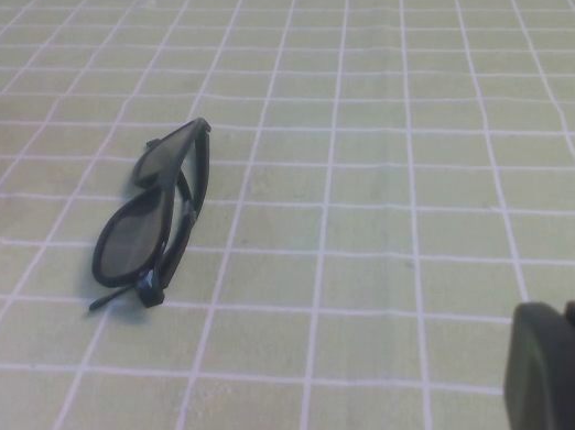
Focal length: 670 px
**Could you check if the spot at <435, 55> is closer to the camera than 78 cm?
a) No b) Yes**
b

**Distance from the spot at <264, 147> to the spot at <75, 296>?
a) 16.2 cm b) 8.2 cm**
a

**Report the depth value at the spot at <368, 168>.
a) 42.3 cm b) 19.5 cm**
a

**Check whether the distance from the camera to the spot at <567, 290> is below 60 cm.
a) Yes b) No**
a

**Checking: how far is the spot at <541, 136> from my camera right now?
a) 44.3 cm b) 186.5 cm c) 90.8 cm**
a

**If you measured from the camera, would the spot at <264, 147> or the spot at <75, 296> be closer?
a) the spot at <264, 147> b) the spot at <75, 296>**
b

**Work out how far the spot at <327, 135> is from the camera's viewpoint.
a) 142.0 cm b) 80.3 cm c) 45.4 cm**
c

